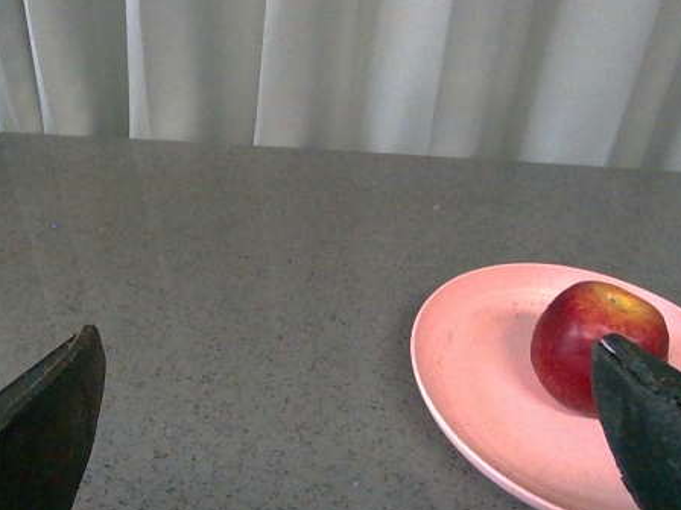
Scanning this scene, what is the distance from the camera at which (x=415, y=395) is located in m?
0.41

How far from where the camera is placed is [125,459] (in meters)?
0.35

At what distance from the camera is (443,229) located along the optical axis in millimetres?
589

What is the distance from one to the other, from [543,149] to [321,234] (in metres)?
0.31

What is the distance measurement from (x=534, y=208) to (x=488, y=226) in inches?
2.74

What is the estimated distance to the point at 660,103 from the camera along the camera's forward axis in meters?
0.71

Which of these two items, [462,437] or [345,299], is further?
[345,299]

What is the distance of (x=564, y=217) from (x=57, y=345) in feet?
1.58

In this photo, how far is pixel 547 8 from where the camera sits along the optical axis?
0.64 m

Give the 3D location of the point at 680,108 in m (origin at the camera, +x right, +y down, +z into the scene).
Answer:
(0.381, -0.166, 0.706)

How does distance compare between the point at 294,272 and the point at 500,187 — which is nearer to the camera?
the point at 294,272

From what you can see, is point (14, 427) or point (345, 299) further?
point (345, 299)

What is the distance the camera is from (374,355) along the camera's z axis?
1.448 feet

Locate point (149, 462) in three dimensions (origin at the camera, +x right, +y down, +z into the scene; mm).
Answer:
(-113, 122, 355)

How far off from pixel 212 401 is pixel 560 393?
22.2 cm

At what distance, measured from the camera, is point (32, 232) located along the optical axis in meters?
0.55

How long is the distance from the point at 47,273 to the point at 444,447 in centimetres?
34.8

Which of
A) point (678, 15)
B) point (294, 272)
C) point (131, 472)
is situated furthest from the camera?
point (678, 15)

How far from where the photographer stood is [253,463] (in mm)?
361

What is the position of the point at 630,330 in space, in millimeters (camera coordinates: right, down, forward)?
(170, 44, 374)

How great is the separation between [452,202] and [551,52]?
199mm

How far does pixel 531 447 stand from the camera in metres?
0.39

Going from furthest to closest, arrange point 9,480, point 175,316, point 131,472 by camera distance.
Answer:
point 175,316
point 131,472
point 9,480
